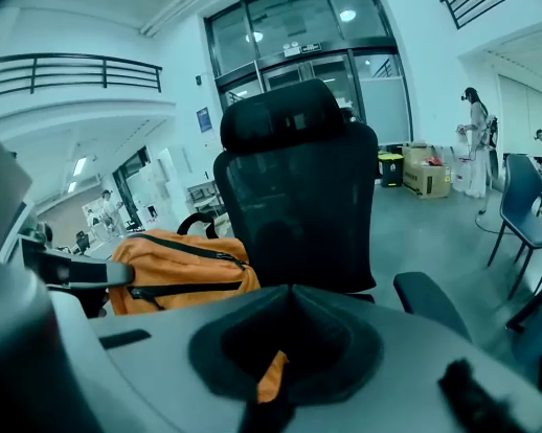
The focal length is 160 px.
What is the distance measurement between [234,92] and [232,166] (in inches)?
126.95

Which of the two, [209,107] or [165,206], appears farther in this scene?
[165,206]

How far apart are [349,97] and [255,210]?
2911mm

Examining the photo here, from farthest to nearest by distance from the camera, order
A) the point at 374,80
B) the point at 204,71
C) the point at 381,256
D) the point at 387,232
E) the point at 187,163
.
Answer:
1. the point at 187,163
2. the point at 204,71
3. the point at 374,80
4. the point at 387,232
5. the point at 381,256

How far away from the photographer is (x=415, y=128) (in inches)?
70.66

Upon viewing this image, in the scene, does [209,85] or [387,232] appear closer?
[387,232]

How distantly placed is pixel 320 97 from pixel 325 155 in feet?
0.506

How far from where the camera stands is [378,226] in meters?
1.493

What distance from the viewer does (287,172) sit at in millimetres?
453

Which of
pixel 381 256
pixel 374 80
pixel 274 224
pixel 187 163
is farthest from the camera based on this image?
pixel 187 163

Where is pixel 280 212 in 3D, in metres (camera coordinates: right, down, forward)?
(0.031, -0.011, 0.491)

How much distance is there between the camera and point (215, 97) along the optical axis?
2593mm

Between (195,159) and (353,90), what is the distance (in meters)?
3.373

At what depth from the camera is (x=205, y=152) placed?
119.57 inches

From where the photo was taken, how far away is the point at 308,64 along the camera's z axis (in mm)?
2021

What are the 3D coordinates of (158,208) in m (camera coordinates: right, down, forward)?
(-2.849, -0.170, 3.627)

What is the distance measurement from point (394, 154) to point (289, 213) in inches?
113.29

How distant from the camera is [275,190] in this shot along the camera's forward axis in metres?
0.479

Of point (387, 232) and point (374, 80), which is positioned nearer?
point (387, 232)

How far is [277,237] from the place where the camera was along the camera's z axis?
51.6 cm

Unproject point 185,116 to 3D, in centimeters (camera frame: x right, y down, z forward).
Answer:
(-184.6, -205.4, 281.0)

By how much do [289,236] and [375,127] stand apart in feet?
9.616

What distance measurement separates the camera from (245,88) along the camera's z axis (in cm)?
256.6
